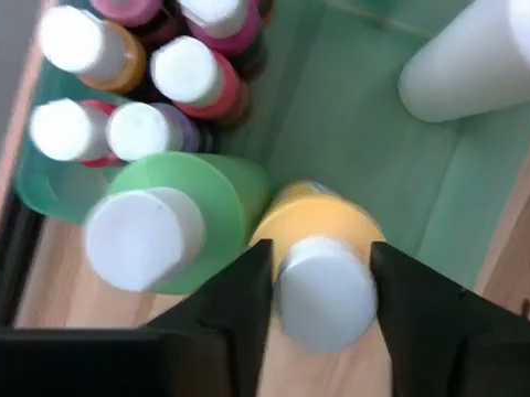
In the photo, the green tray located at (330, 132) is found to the right of the gripper.
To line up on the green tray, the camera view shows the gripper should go up.
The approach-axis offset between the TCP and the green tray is 16 centimeters.
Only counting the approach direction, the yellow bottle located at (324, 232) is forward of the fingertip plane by 1 centimeter.
